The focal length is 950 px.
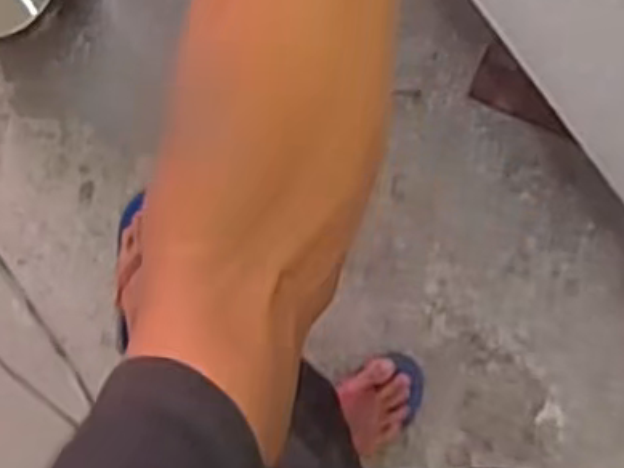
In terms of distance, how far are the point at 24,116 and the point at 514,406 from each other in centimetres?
85.8

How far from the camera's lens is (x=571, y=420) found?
1553 mm

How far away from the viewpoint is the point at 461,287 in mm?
1503

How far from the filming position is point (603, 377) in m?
1.55

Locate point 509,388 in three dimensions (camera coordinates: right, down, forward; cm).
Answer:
(28.2, 22.6, 153.1)

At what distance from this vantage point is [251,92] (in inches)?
12.85

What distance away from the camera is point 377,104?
0.36 meters

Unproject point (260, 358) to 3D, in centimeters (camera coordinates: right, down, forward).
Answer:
(-2.0, 4.5, 35.5)

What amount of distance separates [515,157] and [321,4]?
1.21 m

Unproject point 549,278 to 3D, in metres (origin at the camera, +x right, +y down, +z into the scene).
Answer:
(0.342, 0.061, 1.528)

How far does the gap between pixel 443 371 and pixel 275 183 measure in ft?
3.98

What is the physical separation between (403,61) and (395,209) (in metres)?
0.22

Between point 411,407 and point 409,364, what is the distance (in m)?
0.06

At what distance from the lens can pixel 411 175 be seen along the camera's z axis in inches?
58.83

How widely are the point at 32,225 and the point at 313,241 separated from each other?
3.798 ft

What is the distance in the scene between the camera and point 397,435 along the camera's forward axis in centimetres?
149.2

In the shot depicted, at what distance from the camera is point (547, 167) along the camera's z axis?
150.2cm

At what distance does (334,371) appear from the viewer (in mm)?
1474
